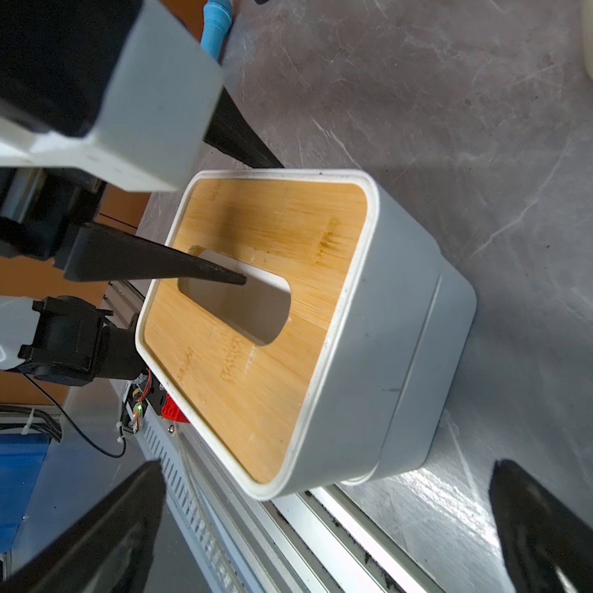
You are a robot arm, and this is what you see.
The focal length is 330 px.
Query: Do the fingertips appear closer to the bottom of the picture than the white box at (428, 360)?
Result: Yes.
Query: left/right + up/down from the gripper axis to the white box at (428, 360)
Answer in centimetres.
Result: 5.2 centimetres to the right and 2.2 centimetres down.
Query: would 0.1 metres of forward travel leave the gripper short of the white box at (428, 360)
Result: No.
